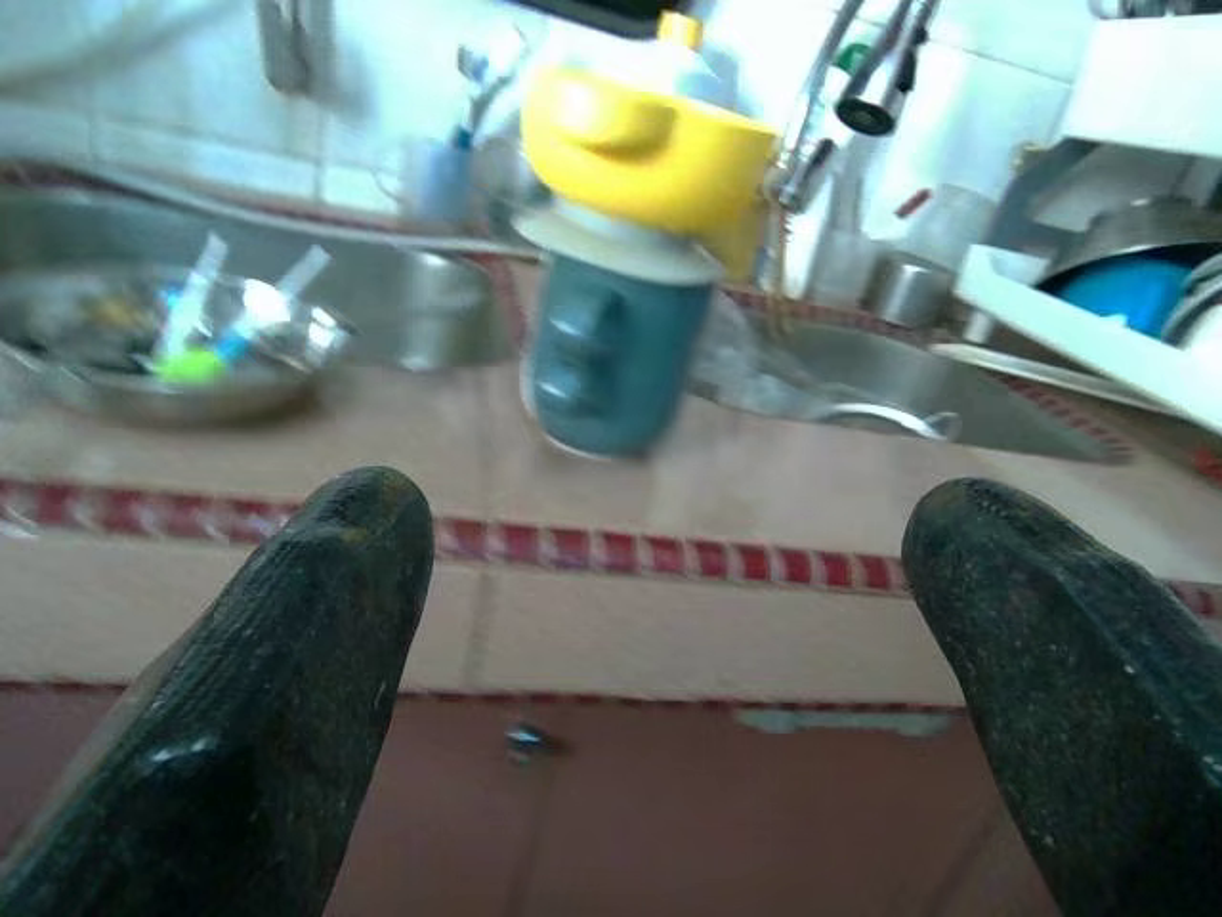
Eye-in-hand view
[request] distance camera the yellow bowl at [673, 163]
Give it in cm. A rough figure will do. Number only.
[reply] 29
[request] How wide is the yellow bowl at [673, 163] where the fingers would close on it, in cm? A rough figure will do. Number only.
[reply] 5
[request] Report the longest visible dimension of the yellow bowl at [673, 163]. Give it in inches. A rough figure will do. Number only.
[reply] 4
